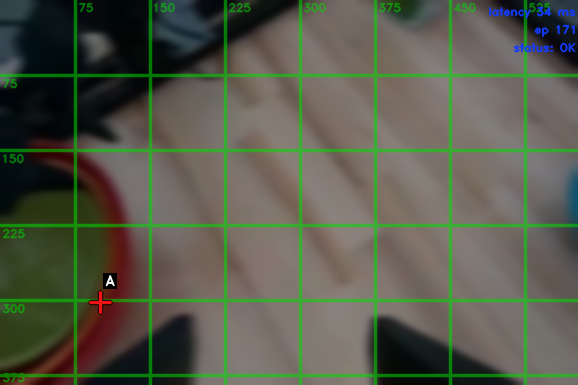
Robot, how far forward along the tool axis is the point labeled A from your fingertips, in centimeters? 22.6
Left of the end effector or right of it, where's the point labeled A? left
